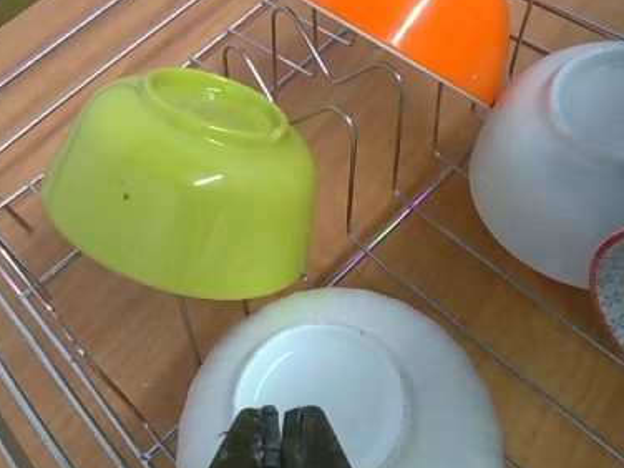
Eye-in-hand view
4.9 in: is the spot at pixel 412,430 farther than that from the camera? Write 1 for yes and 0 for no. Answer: 1
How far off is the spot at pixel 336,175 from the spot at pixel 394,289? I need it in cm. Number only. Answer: 7.6
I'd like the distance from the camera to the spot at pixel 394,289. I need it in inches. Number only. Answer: 12.4
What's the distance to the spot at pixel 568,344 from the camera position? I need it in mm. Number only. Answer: 289
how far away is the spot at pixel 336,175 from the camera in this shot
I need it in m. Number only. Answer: 0.355
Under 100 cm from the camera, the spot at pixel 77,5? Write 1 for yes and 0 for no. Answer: 1
